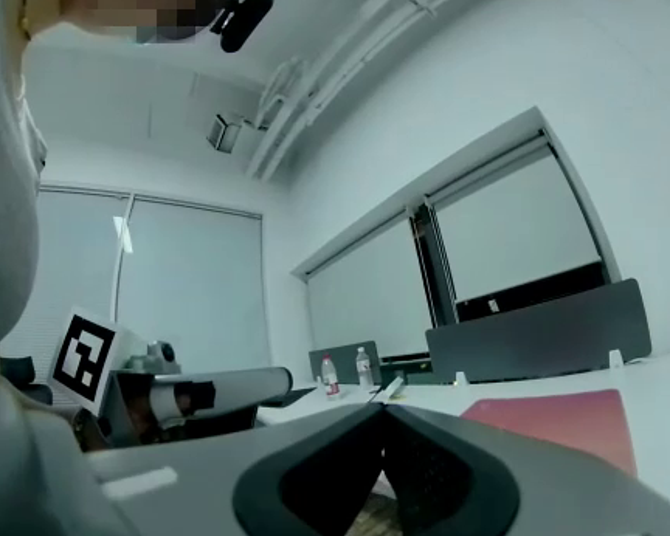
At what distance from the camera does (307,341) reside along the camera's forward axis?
6.705 ft

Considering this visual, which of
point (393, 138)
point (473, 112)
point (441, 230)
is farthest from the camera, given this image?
point (393, 138)

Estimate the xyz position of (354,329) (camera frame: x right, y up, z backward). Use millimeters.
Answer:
(129, -431, -1612)

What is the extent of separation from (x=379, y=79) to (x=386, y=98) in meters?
0.283

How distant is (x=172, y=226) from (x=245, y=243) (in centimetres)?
62.4

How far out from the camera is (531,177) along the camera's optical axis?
0.799m

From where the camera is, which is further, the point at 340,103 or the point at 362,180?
the point at 340,103

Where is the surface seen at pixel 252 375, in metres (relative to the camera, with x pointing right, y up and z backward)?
(-0.059, -0.072, -0.151)

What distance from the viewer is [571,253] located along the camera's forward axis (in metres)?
0.642

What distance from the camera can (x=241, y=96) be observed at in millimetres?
2577

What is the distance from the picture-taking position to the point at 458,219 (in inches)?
43.03

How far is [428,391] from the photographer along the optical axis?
2.624 feet

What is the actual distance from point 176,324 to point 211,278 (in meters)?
0.448

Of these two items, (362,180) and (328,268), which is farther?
(328,268)

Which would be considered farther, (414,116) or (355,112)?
(355,112)

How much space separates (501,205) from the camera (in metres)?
0.908

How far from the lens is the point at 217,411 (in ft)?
0.449

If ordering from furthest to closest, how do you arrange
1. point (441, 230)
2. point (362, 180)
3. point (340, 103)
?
point (340, 103) → point (362, 180) → point (441, 230)

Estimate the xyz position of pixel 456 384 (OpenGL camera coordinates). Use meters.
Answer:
(0.466, -0.462, -0.765)

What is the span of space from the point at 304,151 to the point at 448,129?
66.66 inches

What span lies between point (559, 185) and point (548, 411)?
0.919 metres

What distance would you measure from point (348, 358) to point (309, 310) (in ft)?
2.880

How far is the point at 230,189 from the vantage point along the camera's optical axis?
2187mm
